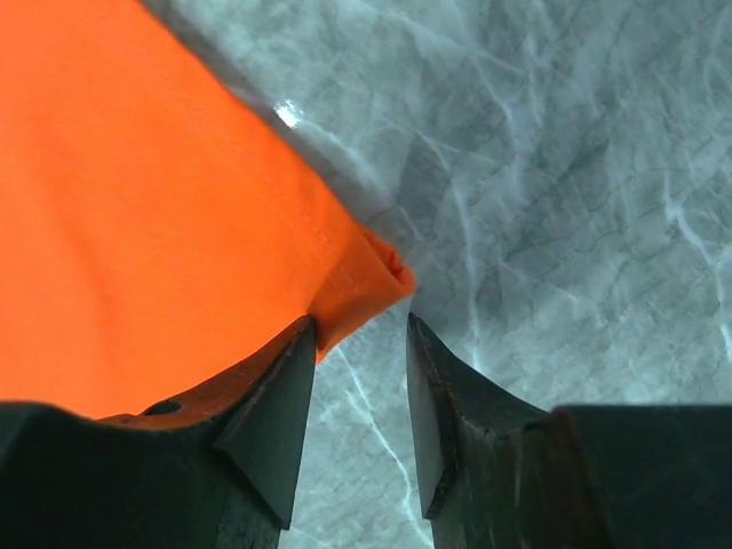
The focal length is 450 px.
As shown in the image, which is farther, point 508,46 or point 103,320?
point 103,320

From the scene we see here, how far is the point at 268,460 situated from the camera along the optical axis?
88mm

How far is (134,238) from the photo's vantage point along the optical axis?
0.144 meters

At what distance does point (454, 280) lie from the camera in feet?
0.460

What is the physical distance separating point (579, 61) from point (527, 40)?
1.4cm

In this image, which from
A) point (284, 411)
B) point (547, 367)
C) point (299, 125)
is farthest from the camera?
point (547, 367)

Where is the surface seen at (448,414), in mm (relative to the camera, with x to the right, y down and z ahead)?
(12, 23, 74)

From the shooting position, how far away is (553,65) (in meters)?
0.109

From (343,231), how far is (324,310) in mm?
29

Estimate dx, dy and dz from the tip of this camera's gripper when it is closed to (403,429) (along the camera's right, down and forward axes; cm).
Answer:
(1.6, 4.2, 2.5)

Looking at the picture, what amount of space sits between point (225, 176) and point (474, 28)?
3.05 inches

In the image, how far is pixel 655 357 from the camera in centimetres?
14.5

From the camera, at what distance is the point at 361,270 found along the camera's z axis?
137 millimetres

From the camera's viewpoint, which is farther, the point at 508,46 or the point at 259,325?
the point at 259,325

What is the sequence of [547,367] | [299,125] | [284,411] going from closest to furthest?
[284,411], [299,125], [547,367]

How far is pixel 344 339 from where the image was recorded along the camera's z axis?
0.513ft

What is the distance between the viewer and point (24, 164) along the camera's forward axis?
5.35 inches

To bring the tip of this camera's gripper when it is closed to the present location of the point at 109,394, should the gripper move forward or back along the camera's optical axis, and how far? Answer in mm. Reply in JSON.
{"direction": "forward", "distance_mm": 33}

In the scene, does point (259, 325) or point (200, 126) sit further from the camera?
point (259, 325)

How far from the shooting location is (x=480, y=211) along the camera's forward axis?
128 mm

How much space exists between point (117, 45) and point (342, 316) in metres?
0.098

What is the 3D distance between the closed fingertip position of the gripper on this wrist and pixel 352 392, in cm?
3.2

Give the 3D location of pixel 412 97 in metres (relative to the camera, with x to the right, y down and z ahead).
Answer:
(0.010, -0.045, 0.116)

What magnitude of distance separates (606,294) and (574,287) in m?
0.010

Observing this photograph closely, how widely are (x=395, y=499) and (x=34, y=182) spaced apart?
180 millimetres

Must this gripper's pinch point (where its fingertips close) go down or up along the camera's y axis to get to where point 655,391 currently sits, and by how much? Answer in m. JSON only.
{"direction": "down", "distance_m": 0.022}

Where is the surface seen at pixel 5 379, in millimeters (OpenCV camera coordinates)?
(-154, 44, 185)
